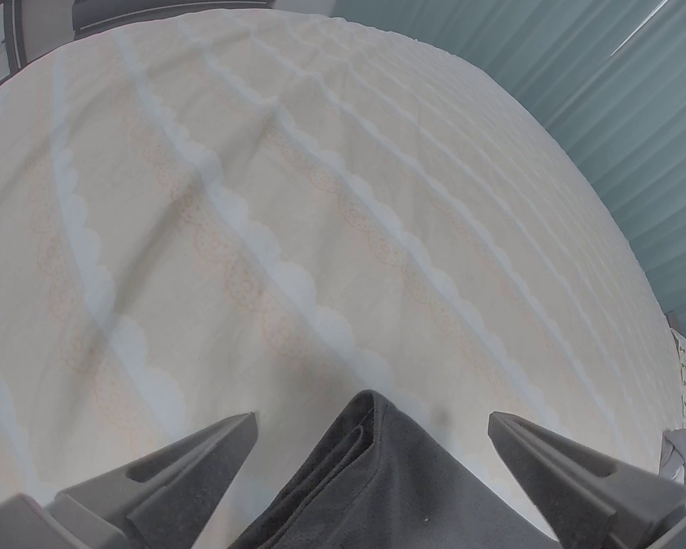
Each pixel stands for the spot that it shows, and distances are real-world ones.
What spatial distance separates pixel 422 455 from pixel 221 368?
93 millimetres

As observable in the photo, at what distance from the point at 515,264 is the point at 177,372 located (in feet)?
0.824

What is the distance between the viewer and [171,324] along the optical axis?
97 mm

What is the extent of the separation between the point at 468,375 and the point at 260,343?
0.117 meters

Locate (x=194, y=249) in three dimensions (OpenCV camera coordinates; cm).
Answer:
(-7.2, -1.3, 11.4)

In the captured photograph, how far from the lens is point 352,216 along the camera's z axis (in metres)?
0.155

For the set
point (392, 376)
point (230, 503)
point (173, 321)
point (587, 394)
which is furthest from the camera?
point (587, 394)

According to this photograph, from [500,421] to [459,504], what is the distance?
52 millimetres

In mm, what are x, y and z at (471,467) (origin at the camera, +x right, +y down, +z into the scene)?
(70, 107, 106)

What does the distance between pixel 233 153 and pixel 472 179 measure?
0.221 meters

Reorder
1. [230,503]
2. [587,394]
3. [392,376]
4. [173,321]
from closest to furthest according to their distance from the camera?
1. [230,503]
2. [173,321]
3. [392,376]
4. [587,394]

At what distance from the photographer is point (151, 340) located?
0.298 feet

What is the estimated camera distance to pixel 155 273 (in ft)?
0.337

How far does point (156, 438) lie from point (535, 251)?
32.7 cm

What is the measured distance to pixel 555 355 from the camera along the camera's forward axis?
166 millimetres

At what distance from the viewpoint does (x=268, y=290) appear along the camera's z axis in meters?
0.118

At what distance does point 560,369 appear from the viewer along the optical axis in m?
0.162

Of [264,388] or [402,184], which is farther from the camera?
[402,184]

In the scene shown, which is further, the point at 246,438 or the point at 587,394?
the point at 587,394

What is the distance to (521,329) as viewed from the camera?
16.4 centimetres

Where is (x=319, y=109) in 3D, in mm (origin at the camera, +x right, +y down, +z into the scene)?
(-23, -143, 200)

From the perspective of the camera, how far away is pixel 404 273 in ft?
0.488

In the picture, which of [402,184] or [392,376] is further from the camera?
[402,184]
